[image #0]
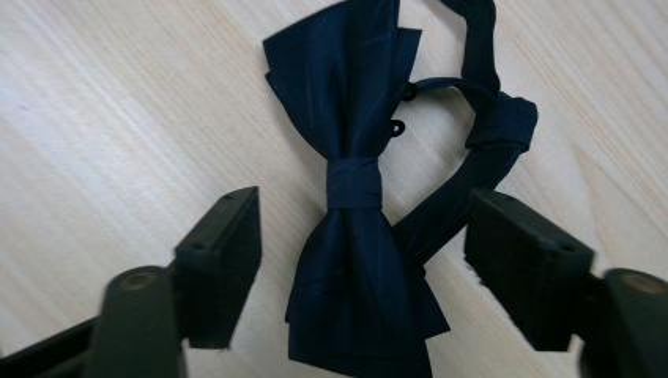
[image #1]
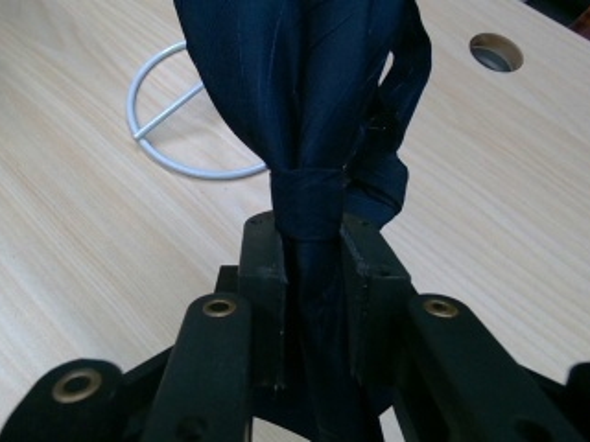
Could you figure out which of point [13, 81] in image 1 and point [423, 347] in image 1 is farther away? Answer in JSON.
{"value": "point [13, 81] in image 1"}
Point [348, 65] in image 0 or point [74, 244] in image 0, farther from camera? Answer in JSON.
{"value": "point [74, 244] in image 0"}
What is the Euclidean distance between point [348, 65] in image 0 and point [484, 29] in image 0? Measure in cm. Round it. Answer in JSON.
{"value_cm": 7}
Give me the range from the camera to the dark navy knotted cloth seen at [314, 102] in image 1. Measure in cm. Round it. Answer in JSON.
{"value_cm": 8}
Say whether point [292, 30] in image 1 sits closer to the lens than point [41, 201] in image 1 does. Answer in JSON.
{"value": true}
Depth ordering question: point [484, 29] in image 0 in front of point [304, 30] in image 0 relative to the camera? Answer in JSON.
{"value": false}
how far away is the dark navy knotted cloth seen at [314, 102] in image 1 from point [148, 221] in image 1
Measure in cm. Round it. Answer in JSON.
{"value_cm": 20}
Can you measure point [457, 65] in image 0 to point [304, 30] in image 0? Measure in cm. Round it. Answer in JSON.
{"value_cm": 7}
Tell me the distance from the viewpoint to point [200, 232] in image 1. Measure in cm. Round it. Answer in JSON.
{"value_cm": 26}
